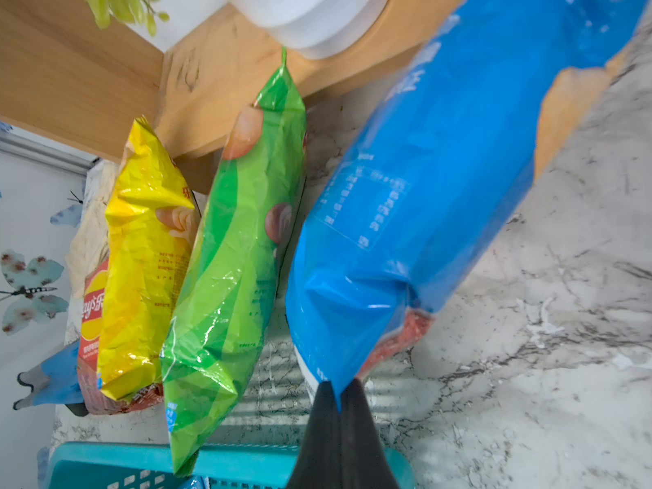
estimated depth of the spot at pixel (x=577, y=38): 8cm
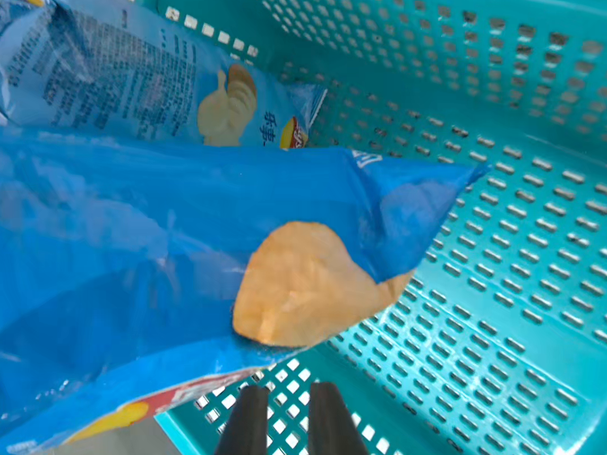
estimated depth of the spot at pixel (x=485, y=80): 19cm
